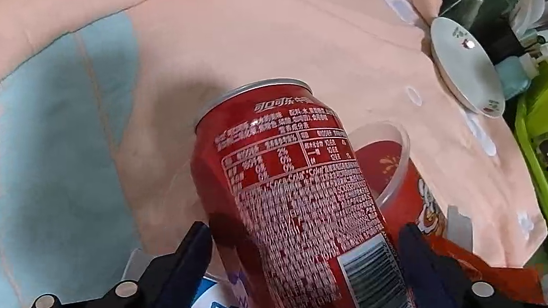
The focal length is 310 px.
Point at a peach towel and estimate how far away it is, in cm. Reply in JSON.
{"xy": [253, 23], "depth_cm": 25.6}
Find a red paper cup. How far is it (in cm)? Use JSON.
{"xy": [404, 173], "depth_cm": 15.7}
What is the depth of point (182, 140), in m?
0.19
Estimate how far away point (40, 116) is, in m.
0.14
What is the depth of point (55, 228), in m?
0.12
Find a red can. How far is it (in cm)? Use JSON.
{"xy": [303, 214], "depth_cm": 10.1}
